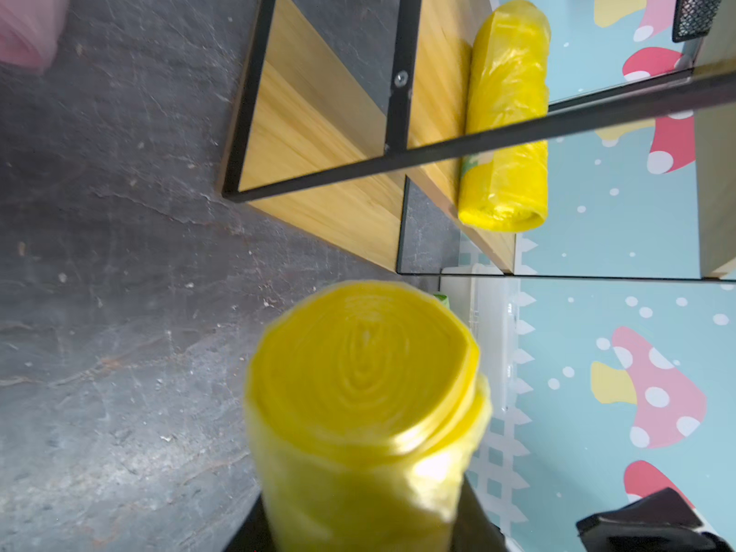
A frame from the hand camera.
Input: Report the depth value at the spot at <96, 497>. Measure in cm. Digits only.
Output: 19.2
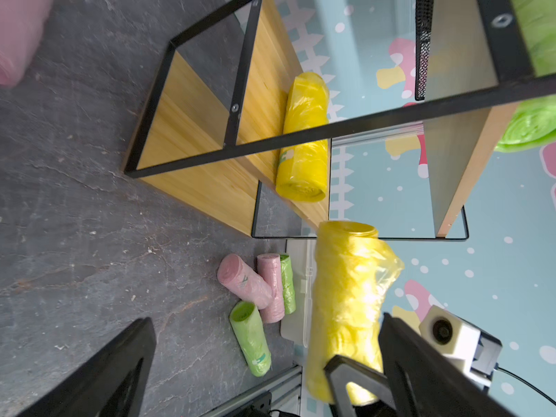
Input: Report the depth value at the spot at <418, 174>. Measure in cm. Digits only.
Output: 77.1
